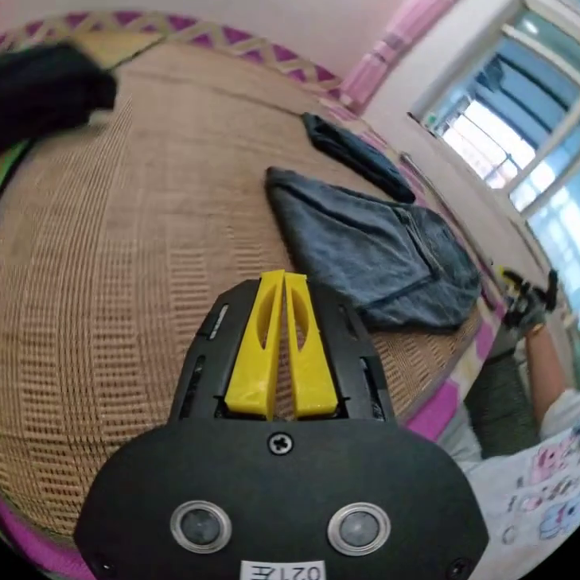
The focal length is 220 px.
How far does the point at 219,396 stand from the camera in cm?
6.6

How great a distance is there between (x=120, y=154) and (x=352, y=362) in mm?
280

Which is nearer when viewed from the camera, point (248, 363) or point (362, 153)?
point (248, 363)

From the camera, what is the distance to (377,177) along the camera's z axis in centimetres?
48.4

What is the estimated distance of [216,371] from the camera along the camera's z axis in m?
0.072

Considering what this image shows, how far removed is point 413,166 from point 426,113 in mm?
427

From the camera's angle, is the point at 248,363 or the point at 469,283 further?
the point at 469,283

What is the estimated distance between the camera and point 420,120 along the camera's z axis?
3.453 ft

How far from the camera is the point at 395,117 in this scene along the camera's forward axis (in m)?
1.137

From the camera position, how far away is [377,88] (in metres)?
1.145

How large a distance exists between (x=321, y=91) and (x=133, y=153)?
177.1 cm

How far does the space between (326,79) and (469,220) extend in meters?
1.468

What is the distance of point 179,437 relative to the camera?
0.157 feet

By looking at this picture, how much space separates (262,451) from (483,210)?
4.778ft

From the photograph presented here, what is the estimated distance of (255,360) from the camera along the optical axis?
0.253 feet

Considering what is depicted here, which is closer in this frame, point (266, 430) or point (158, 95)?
point (266, 430)

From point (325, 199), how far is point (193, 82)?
44.9 cm

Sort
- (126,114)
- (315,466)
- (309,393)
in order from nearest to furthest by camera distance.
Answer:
1. (315,466)
2. (309,393)
3. (126,114)

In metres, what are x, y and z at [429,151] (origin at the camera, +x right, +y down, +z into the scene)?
(0.863, -0.831, 1.055)

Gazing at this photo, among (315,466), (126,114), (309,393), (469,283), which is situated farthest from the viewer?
(469,283)

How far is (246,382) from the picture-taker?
0.071 m

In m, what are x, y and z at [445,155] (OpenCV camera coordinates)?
(0.933, -0.776, 0.987)

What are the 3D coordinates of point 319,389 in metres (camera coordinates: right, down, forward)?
(0.009, 0.032, 0.069)
